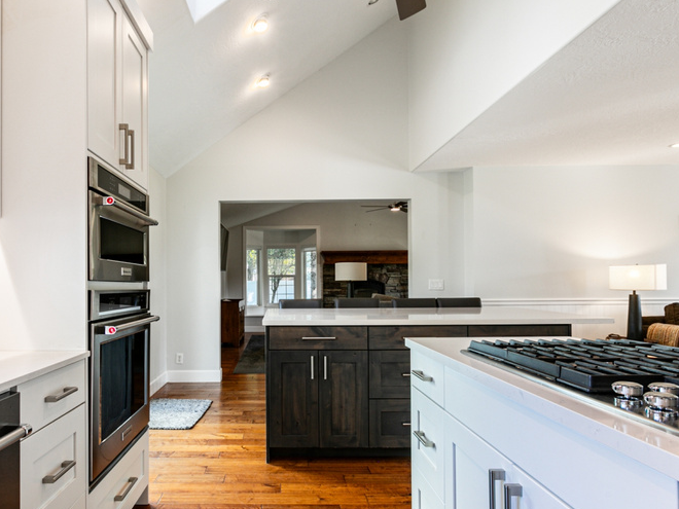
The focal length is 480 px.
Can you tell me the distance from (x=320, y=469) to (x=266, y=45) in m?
3.10

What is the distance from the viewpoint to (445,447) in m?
1.45

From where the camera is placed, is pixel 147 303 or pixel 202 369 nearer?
pixel 147 303

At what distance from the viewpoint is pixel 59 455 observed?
1.24m

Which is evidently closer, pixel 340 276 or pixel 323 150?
pixel 323 150

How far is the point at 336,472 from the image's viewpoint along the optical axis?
2583mm

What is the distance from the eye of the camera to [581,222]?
5.10 metres

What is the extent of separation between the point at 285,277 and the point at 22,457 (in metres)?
8.56

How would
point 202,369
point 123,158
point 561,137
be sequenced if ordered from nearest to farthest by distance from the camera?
point 123,158
point 561,137
point 202,369

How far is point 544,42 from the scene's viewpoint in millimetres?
2620

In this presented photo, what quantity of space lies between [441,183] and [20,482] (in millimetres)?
4753

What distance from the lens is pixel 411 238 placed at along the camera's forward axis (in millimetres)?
5203

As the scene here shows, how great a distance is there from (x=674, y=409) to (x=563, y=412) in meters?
0.14

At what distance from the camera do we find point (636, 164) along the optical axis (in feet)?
16.7

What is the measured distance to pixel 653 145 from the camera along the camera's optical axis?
4305 millimetres

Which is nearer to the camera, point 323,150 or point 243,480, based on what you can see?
point 243,480

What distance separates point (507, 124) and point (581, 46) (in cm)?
116

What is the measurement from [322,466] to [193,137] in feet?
10.3

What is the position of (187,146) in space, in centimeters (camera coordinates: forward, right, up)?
(451, -146, 102)

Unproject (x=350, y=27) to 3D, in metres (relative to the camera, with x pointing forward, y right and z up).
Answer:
(4.75, 0.07, 2.12)

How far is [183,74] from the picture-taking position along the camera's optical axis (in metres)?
3.28

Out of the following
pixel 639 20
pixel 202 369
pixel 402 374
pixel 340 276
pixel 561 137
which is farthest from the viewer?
pixel 340 276

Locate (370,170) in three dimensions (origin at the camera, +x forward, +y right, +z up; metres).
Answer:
(5.16, 0.29, 0.86)
